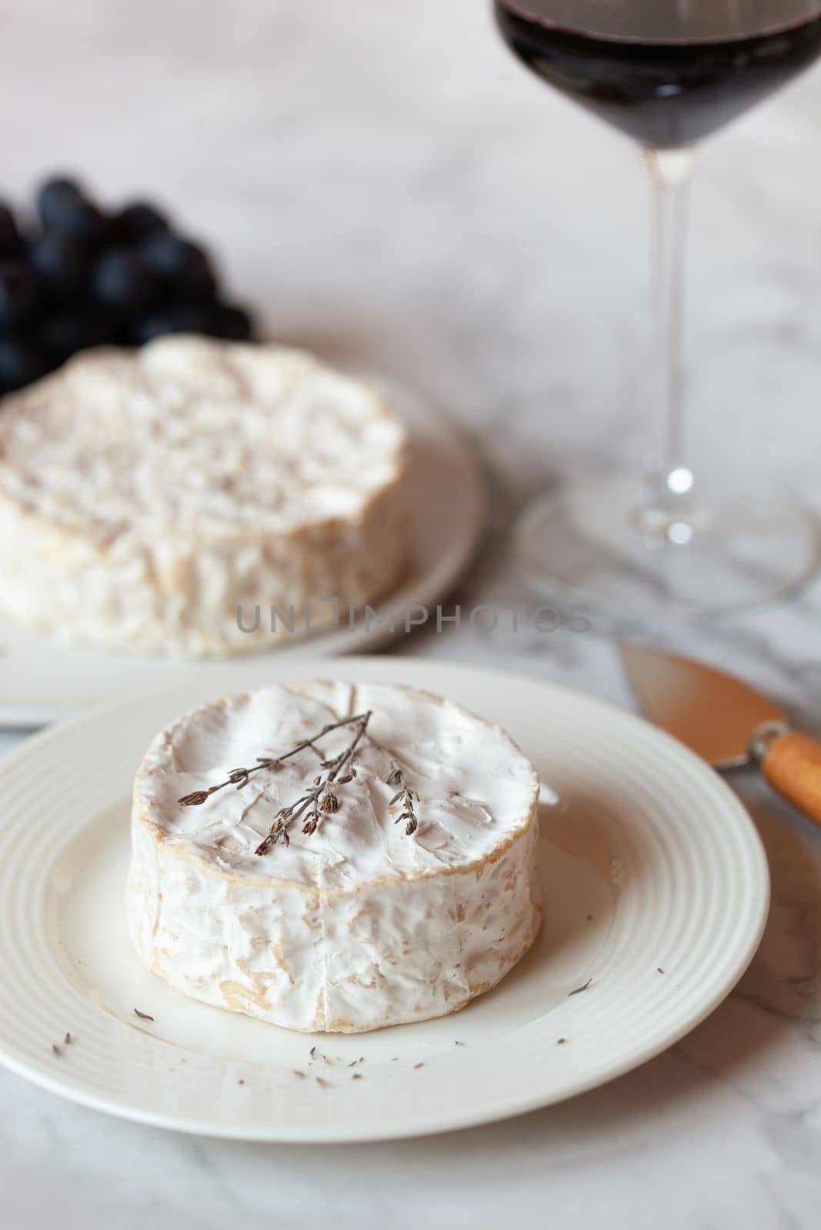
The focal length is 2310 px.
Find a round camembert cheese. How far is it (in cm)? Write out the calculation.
Location: (338, 873)
Opposite edges: (131, 862), (535, 852)
Apparent size = √((535 - 131)² + (862 - 852)²) = 404 px
Actual size ≈ 8.1 cm
Depth = focal length × actual size / apparent size = 2310 × 8.1 / 404 = 46.3 cm
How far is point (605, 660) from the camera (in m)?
0.613
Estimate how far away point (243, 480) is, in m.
0.621
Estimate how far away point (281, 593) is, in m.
0.602
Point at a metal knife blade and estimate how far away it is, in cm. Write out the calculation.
Location: (698, 704)
Opposite edges: (619, 649), (750, 736)
Apparent size = √((750 - 619)² + (736 - 649)²) = 157 px
Actual size ≈ 3.8 cm
Depth = focal length × actual size / apparent size = 2310 × 3.8 / 157 = 55.9 cm
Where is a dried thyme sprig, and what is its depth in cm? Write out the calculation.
Location: (264, 762)
Opposite edges: (182, 805), (359, 716)
Apparent size = √((359 - 182)² + (805 - 716)²) = 198 px
Actual size ≈ 4.0 cm
Depth = focal length × actual size / apparent size = 2310 × 4.0 / 198 = 46.7 cm
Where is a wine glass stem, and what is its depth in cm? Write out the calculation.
Location: (670, 344)
Opposite edges: (670, 153), (670, 536)
Apparent size = 536 - 153 = 383 px
Actual size ≈ 10.8 cm
Depth = focal length × actual size / apparent size = 2310 × 10.8 / 383 = 65.1 cm
